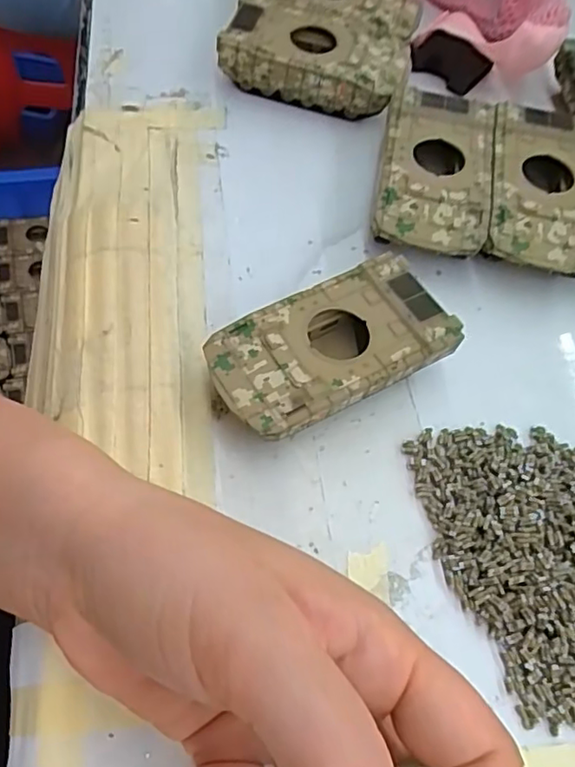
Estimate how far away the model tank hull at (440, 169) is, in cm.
28.6
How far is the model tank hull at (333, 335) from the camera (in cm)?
24.2
